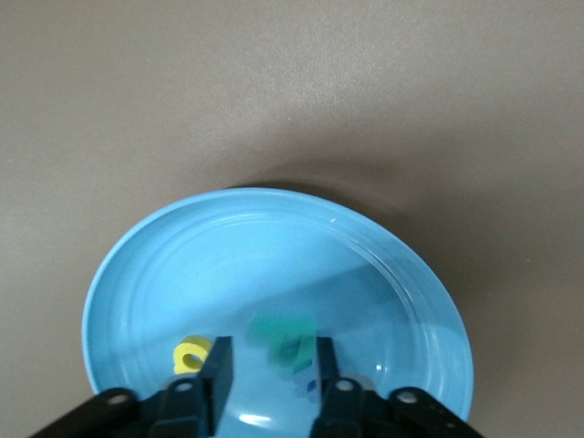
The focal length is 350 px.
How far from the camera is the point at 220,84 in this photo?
16.4 cm

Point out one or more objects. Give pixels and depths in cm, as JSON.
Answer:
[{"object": "blue plate", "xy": [182, 265], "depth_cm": 18.4}]

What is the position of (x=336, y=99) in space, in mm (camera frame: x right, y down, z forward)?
(19, -56, 160)

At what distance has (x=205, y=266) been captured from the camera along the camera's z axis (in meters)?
0.184

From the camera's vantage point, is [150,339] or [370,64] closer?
[370,64]

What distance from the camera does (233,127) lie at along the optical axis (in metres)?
0.169

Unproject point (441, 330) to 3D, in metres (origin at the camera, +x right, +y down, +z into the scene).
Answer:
(0.066, 0.049, 0.160)

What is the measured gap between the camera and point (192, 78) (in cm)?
16.5

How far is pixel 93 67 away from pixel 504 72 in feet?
0.614

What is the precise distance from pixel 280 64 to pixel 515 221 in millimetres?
131

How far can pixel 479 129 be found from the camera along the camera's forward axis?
0.156 meters

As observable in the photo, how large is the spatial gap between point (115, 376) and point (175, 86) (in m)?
0.160

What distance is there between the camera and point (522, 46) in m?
0.145

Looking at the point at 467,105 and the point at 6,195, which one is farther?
the point at 6,195

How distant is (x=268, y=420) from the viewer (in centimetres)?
20.7

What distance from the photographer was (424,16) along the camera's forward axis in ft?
0.480

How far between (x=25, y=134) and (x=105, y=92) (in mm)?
52

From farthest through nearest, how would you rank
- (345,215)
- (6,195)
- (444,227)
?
(6,195) → (444,227) → (345,215)
